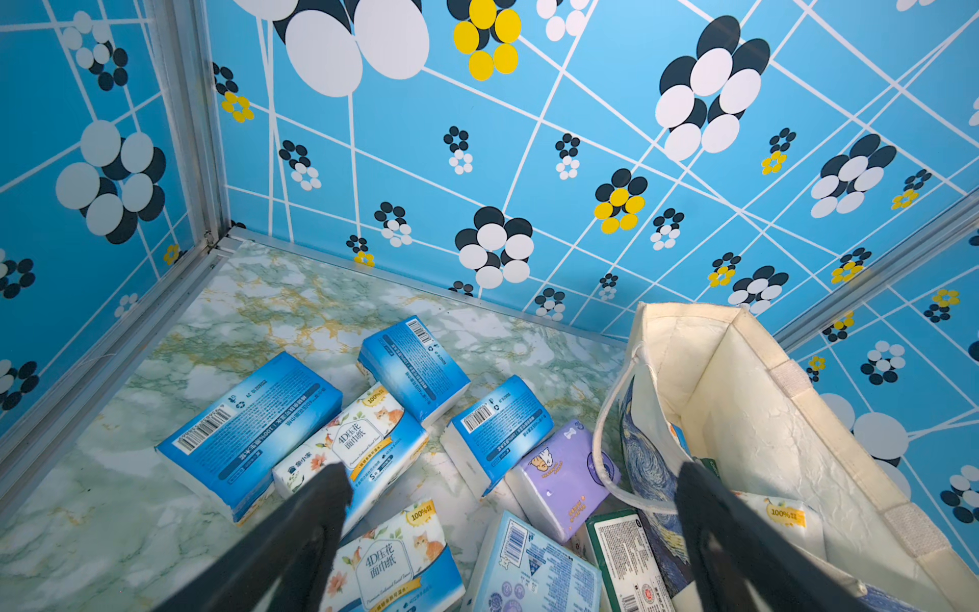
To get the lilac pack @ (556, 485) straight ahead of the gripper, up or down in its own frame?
down
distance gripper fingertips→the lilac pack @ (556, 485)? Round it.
41 centimeters
